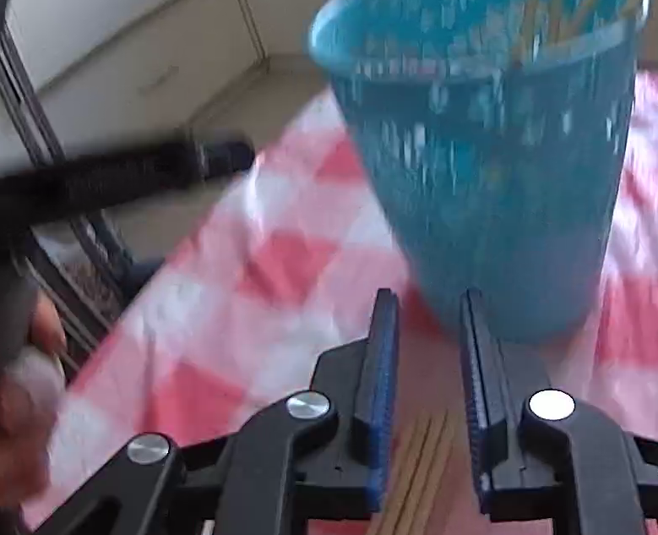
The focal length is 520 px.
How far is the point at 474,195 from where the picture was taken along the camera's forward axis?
0.555ft

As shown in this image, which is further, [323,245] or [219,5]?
[219,5]

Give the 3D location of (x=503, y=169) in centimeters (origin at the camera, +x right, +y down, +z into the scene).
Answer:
(5.5, -3.1, 15.7)

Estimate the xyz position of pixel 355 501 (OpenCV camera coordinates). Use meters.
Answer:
(0.003, 0.036, 0.074)

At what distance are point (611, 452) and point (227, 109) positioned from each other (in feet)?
5.240

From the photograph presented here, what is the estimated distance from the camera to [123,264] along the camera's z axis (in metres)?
0.742

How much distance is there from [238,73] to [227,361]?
1409 mm

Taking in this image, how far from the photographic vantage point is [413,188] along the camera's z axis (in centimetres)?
18.0

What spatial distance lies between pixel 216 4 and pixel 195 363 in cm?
135.7

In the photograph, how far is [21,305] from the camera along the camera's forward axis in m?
0.160

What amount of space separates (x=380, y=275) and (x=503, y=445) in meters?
0.232

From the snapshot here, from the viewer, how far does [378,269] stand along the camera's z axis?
312mm

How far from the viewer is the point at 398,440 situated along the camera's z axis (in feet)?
0.762

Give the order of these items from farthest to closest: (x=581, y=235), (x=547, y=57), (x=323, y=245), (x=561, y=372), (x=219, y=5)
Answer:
(x=219, y=5) > (x=323, y=245) > (x=561, y=372) > (x=581, y=235) > (x=547, y=57)

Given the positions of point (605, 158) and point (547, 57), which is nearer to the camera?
point (547, 57)

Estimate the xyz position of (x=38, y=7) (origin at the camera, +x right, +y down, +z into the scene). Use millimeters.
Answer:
(-671, -518, 908)

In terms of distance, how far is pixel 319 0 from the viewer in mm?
1317

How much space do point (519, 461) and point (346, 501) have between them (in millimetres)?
27

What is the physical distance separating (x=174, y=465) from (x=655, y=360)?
0.221 metres

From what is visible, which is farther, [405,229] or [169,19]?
[169,19]

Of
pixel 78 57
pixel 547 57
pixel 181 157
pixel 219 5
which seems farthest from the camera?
pixel 219 5

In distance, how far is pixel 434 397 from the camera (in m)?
0.242

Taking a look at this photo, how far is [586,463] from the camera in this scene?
0.065 m
